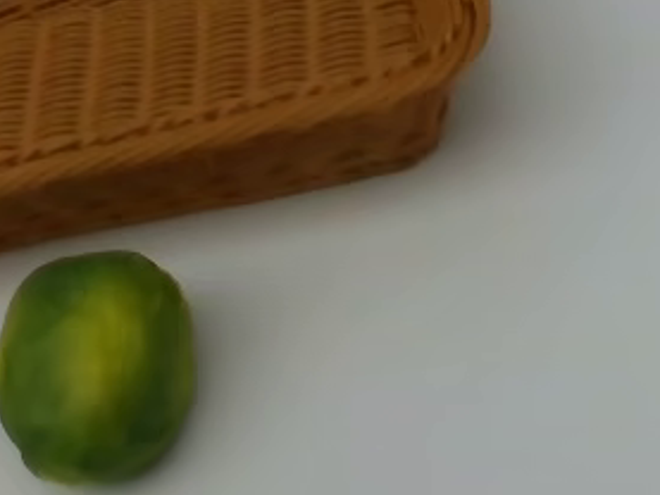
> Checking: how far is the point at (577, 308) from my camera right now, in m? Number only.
0.440
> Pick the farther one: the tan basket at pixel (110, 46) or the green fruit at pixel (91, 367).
tan basket
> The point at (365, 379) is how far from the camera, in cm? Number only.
43.9
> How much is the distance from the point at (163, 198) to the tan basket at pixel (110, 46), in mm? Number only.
107
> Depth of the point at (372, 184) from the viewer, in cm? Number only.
49.6
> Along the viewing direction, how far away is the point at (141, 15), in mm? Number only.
583
